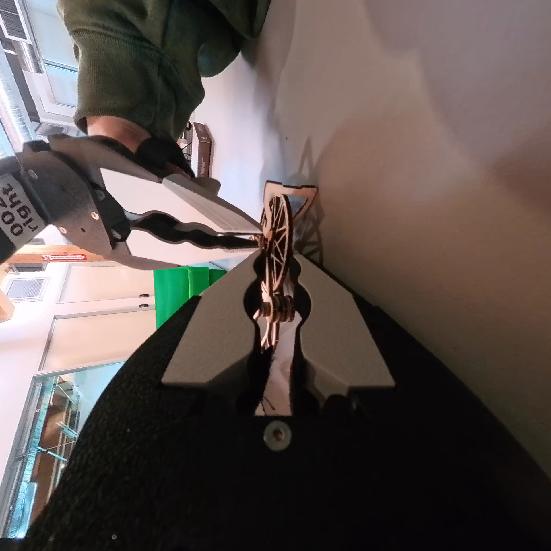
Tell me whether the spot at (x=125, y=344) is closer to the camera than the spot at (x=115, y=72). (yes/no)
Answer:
no
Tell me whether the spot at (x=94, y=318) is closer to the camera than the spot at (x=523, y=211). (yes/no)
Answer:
no
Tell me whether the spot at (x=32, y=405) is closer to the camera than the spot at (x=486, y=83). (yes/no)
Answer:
no
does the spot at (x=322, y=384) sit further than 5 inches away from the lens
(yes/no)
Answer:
no
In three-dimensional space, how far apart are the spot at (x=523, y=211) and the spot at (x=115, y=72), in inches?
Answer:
10.1 inches
